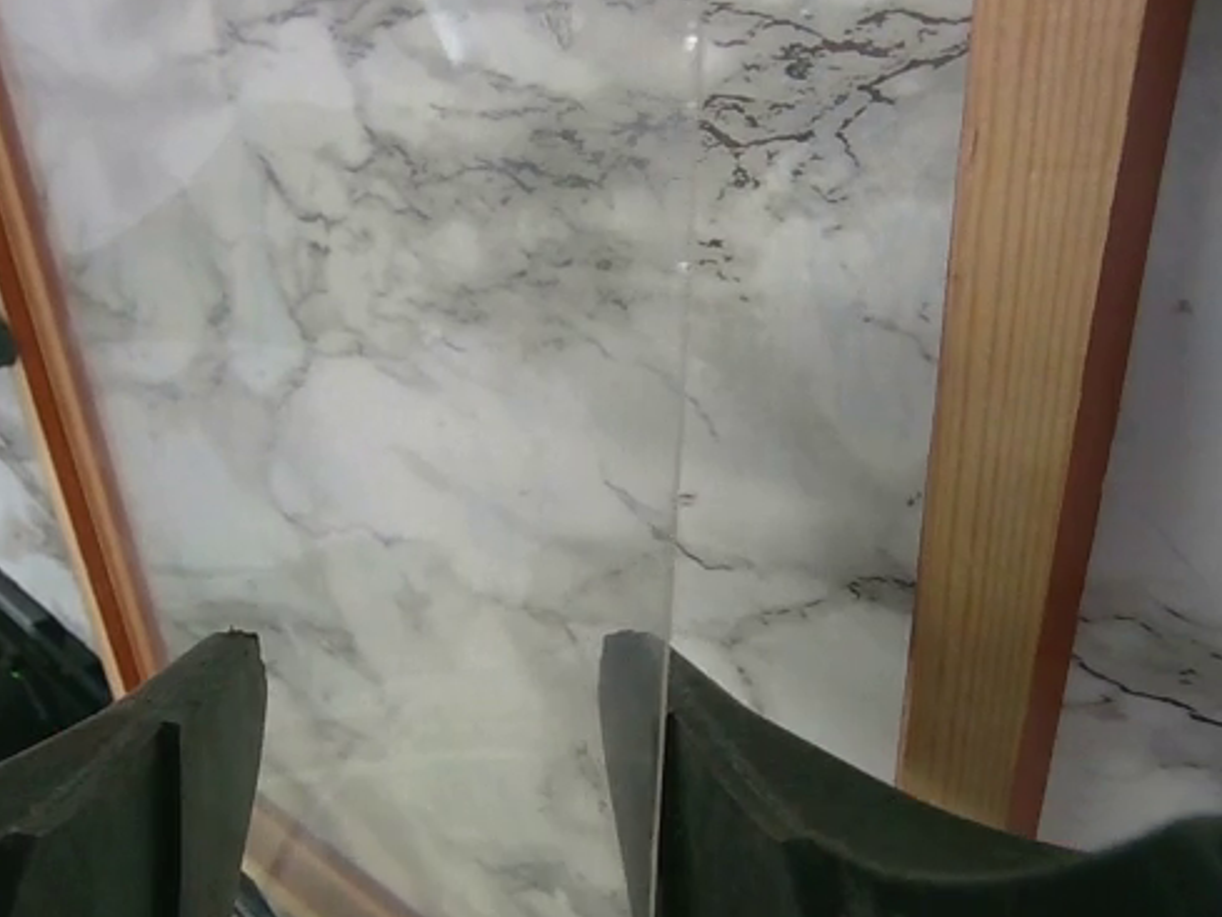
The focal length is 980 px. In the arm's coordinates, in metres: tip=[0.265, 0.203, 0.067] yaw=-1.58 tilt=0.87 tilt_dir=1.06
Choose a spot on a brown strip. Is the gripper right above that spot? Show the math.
Brown strip: at (1085, 1)
Going straight down, the gripper lands at: (649, 533)
Error right in the picture ≈ 0.058 m
Error up in the picture ≈ 0.088 m
Picture right, in the arm's axes = (cos(yaw), sin(yaw)) = (cos(-1.58), sin(-1.58)) = (-0.009, -1.000)
Picture up, in the arm's axes = (-sin(yaw), cos(yaw)) = (1.000, -0.009)
Move = error right · picture right + error up · picture up = 0.058 · (-0.009, -1.000) + 0.088 · (1.000, -0.009) = (0.087, -0.059) m
New position = tip + move = (0.265, 0.203) + (0.087, -0.059) = (0.352, 0.144) m
Distance to move = √(0.087² + (-0.059)²) = 0.105 m
Lined up (within 0.02 m)? 0.105 ≥ 0.02, so no
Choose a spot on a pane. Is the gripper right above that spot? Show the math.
Pane: at (363, 168)
Going straight down, the gripper lands at: (649, 533)
Error right in the picture ≈ -0.075 m
Error up in the picture ≈ 0.057 m
Picture right, in the arm's axes = (cos(yaw), sin(yaw)) = (cos(-1.58), sin(-1.58)) = (-0.009, -1.000)
Picture up, in the arm's axes = (-sin(yaw), cos(yaw)) = (1.000, -0.009)
Move = error right · picture right + error up · picture up = -0.075 · (-0.009, -1.000) + 0.057 · (1.000, -0.009) = (0.058, 0.074) m
New position = tip + move = (0.265, 0.203) + (0.058, 0.074) = (0.323, 0.277) m
Distance to move = √(0.058² + 0.074²) = 0.094 m
Lined up (within 0.02 m)? 0.094 ≥ 0.02, so no
